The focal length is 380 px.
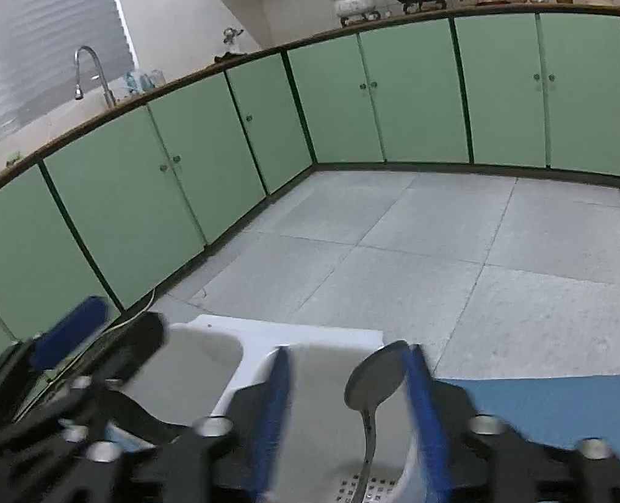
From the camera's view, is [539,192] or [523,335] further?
[539,192]

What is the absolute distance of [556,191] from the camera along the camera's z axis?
1296mm

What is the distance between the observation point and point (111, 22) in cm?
151.9

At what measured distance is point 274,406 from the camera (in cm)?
8.9

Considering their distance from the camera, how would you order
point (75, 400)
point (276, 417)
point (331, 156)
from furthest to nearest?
1. point (331, 156)
2. point (75, 400)
3. point (276, 417)

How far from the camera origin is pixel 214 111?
5.131 feet

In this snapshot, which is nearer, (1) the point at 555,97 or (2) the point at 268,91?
(1) the point at 555,97

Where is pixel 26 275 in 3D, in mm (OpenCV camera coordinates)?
(-996, 75, 1033)

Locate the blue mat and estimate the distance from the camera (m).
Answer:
(580,417), 0.184 m

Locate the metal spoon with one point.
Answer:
(370,405)

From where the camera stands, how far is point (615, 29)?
841mm

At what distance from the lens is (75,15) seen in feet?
4.44

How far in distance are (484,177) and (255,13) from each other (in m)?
1.92

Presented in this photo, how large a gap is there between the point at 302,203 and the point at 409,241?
689 millimetres

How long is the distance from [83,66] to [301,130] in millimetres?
1261

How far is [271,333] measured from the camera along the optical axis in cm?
17.3

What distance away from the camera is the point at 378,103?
170.3 cm

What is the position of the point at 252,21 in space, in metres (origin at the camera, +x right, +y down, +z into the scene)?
(-0.435, -1.601, 2.246)

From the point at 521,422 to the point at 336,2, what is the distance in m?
2.05
